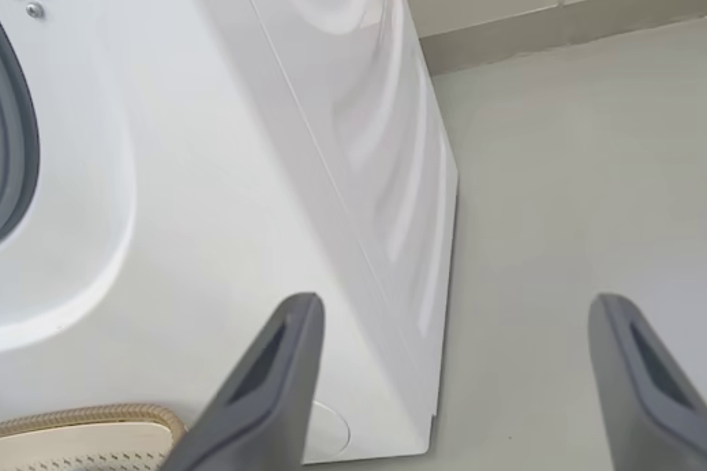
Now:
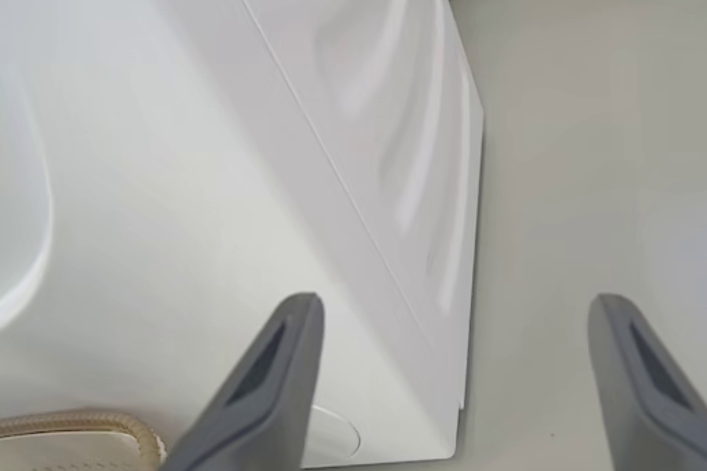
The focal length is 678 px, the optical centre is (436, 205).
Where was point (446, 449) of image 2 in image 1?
[423, 447]
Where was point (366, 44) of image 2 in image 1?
[367, 114]
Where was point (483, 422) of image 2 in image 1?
[453, 427]
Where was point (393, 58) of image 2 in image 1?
[387, 125]
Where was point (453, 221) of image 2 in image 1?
[431, 261]
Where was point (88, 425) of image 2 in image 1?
[121, 418]
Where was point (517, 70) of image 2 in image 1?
[489, 138]
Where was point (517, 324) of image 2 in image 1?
[483, 349]
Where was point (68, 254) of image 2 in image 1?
[135, 266]
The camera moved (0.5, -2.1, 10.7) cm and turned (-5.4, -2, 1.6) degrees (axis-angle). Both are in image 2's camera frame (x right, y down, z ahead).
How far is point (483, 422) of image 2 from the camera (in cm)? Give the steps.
In image 1: (453, 427)
Lens distortion: small
Without the rotation = (453, 427) rotated by (5.4, 2, -1.6) degrees = (481, 358)
Parallax in y = 358 − 422 = -64 px
Pixels from centre = 358 − 205 = 153 px
Depth = (focal length × move down − pixels from centre × move ahead) ÷ parallax = (678 × (-2.1) − 153 × 10.7) ÷ (-64) = (-1423.8 − 1637.1) ÷ (-64) = -3060.9 ÷ (-64) = 47.8 cm
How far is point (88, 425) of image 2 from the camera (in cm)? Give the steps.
In image 1: (121, 418)
Lens distortion: small
Without the rotation = (121, 418) rotated by (5.4, 2, -1.6) degrees = (162, 355)
Parallax in x = 162 − 88 = 74 px
Pixels from centre = 162 − 436 = -274 px
Depth = (focal length × move right − pixels from centre × move ahead) ÷ parallax = (678 × 0.5 − (-274) × 10.7) ÷ 74 = (339 − (-2931.8)) ÷ 74 = 3270.8 ÷ 74 = 44.2 cm
